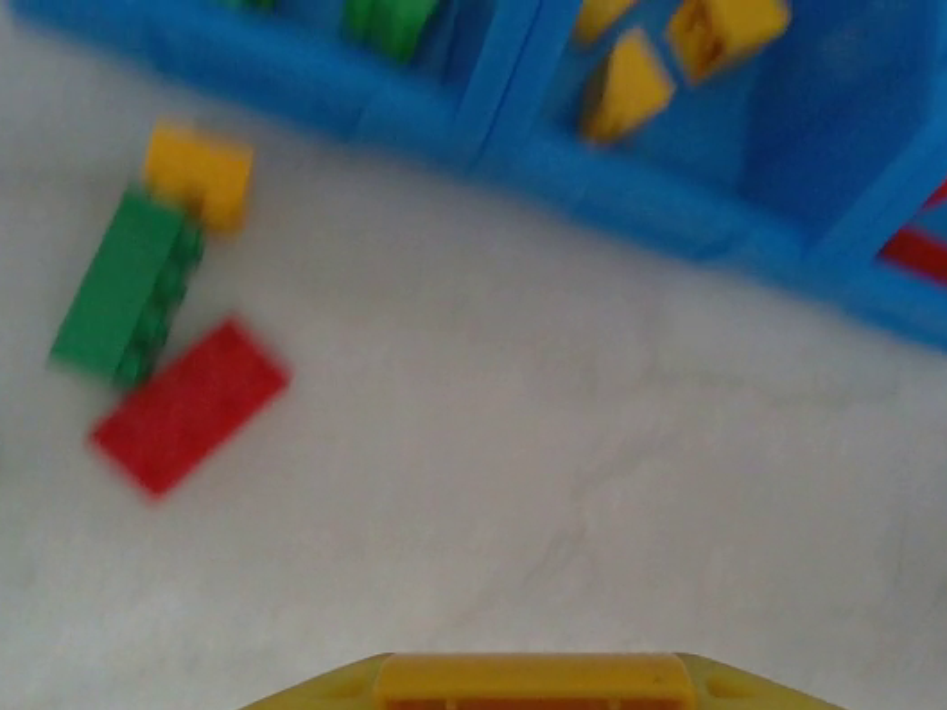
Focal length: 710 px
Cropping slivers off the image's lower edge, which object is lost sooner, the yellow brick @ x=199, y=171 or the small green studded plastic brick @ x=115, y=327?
the small green studded plastic brick
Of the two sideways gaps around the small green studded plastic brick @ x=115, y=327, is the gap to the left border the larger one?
no
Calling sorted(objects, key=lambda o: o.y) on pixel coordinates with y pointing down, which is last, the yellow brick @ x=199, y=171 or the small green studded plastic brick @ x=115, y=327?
the small green studded plastic brick
